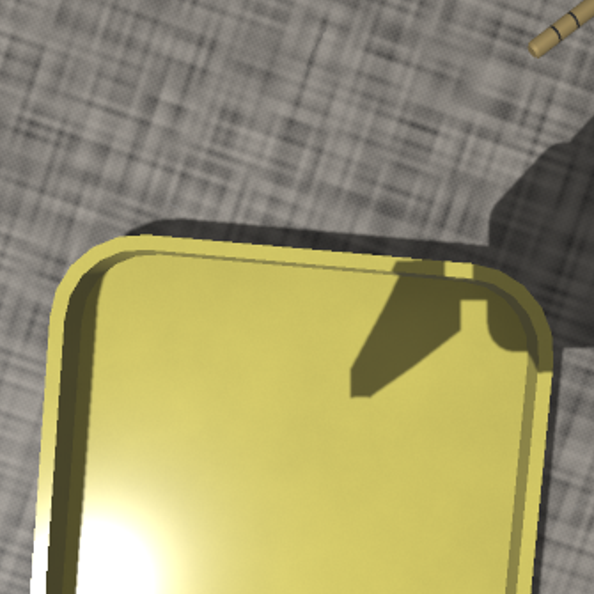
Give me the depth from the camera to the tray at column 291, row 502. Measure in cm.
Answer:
about 28.6 centimetres
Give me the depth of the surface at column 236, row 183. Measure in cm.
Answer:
about 29.5 centimetres
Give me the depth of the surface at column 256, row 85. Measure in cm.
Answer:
about 29.6 centimetres
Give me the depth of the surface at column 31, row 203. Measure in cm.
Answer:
about 29.9 centimetres
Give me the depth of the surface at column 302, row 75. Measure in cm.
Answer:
about 29.5 centimetres
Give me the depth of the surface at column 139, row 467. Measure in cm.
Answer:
about 29.0 centimetres
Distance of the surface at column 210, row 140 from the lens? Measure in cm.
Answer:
about 29.6 centimetres
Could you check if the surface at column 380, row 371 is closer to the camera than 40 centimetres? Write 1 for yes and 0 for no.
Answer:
1
